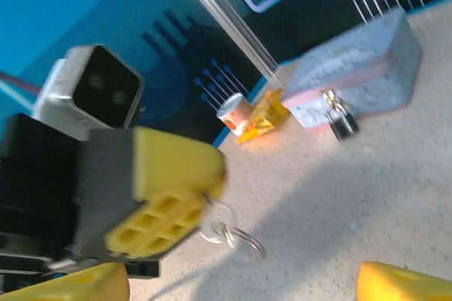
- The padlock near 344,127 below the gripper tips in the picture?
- No.
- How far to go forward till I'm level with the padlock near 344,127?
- 333mm from the fingertips.
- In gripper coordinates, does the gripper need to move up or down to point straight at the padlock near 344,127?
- Move down.
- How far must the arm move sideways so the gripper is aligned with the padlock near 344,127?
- It's 145mm to the right.
